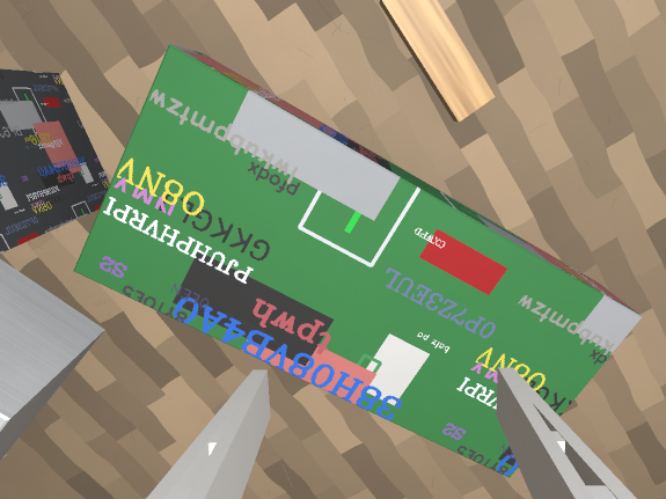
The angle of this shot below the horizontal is 71°.
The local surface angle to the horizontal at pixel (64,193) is 90°.
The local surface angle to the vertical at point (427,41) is 90°.
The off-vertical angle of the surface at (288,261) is 90°.
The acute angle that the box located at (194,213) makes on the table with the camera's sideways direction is 29°.
